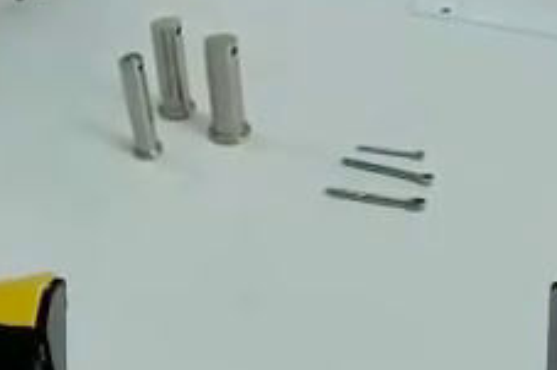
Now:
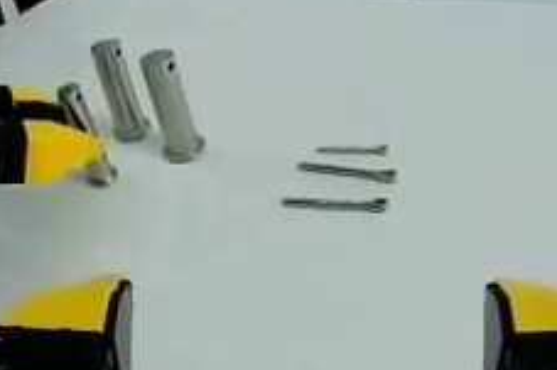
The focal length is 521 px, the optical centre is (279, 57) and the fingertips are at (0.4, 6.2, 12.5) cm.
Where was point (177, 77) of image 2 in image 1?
[237, 62]
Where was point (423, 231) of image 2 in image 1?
[458, 232]
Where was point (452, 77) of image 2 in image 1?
[484, 97]
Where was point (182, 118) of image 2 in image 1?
[234, 102]
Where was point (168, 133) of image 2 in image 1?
[217, 115]
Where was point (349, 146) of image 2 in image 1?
[389, 148]
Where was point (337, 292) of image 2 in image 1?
[376, 279]
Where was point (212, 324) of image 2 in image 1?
[253, 299]
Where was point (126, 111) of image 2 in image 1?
[175, 90]
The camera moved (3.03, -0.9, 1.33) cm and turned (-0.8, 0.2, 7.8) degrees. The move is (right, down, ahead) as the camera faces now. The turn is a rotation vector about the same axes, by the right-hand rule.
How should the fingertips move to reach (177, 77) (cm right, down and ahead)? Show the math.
Match in image 1: (237, 62)
Lens distortion: small
Corrected for the turn = (237, 62) rotated by (0.8, -0.2, -7.8) degrees = (236, 61)
Shift in x = 236 − 177 = 59 px
Pixels from centre = 236 − 279 = -43 px
Depth = (focal length × move right − pixels from centre × move ahead) / shift = (521 × 3.03 − (-43) × 1.33) / 59 = (1578.63 − (-57.19)) / 59 = 1635.82 / 59 = 27.7 cm
Right of the camera = (x − centre x) × depth / focal length = (177 − 279) × 27.7 / 521 = -5.4 cm
Down from the camera = (y − centre y) × depth / focal length = (77 − 57) × 27.7 / 521 = 1.1 cm
From the fingertips = (right, down, depth) − fingertips = (-5.4, 1.1, 27.7) − (0.4, 6.2, 12.5) = (-5.8, -5.1, 15.2) cm
Between the fingers? no
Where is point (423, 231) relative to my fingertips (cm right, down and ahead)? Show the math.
Match in image 1: (458, 232)
Lens distortion: too large to triangulate
Depth by eye ≈ 21.9 cm
Right of the camera ≈ 6.5 cm
Down from the camera ≈ 7.9 cm
From the fingertips = (right, down, depth) − fingertips = (6.5, 7.9, 21.9) − (0.4, 6.2, 12.5) = (6.1, 1.7, 9.4) cm
Between the fingers? no
